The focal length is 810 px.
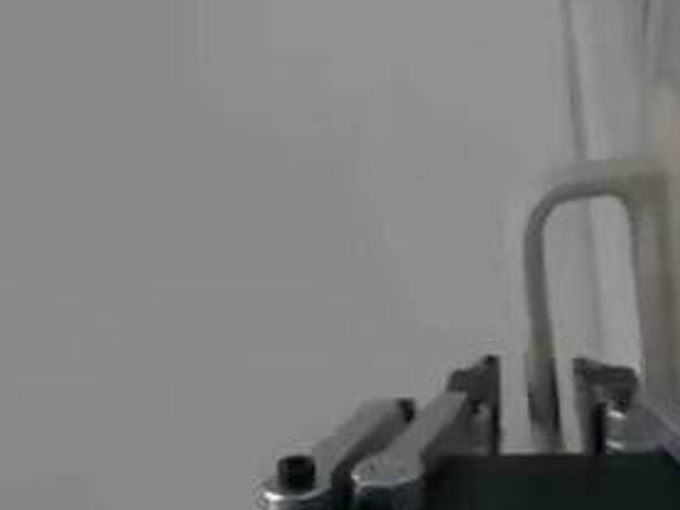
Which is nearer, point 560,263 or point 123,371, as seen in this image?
point 560,263

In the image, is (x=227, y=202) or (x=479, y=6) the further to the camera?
(x=227, y=202)

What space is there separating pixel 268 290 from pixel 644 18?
1.197 feet

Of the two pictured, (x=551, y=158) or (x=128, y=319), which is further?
(x=128, y=319)

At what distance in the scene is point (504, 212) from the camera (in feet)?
1.897

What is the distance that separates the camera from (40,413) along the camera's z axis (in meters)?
0.669

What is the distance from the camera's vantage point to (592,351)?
586 mm

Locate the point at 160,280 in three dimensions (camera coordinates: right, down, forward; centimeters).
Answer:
(-12.7, 1.7, 63.0)

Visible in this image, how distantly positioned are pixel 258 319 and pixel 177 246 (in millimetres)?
80

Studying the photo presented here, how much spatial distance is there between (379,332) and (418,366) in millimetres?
39

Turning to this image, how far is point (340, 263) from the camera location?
1.989 feet

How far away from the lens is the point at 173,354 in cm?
64.2

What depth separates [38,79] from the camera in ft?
2.006

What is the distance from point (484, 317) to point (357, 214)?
0.397ft

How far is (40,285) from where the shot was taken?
25.41 inches

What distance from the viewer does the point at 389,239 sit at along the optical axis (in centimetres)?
59.6

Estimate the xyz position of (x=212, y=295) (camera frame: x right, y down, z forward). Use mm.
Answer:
(-90, 28, 627)

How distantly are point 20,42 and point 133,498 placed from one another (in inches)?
13.70

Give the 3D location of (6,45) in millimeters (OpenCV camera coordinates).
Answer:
(-230, -149, 610)

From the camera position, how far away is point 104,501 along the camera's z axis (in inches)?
26.63

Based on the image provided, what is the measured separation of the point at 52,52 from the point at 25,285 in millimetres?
172
